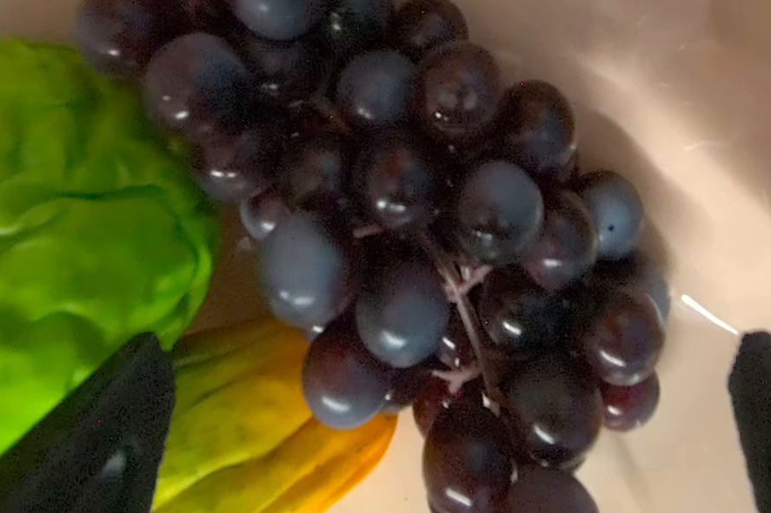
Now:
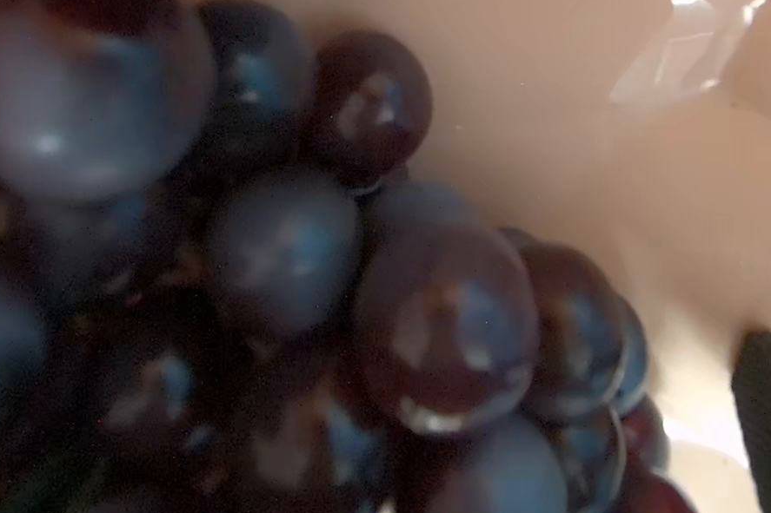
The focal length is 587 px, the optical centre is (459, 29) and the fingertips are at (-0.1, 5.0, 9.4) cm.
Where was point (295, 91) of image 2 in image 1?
[380, 12]
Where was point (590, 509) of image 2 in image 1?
[568, 262]
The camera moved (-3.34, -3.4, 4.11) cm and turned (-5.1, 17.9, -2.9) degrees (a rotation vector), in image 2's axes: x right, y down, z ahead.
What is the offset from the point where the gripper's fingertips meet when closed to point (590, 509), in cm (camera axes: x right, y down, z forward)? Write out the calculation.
Same point in image 1: (568, 262)
Lens distortion: small
Without the rotation = (568, 262) rotated by (5.1, -17.9, 2.9) degrees = (372, 202)
Parallax in y = 202 - 509 = -307 px
Pixels from centre = 202 - 29 = 173 px
Depth = (focal length · move down - pixels from centre · move ahead) / parallax = (587 · (-3.4) - 173 · 4.11) / (-307) = (-1995.8 - 711.03) / (-307) = -2706.83 / (-307) = 8.8 cm
Right of the camera ≈ 2.0 cm
Down from the camera ≈ 6.8 cm
Offset = (right, down, depth) - fingertips = (2.0, 6.8, 8.8) - (-0.1, 5.0, 9.4) = (2.1, 1.8, -0.6) cm
Between the fingers? maybe
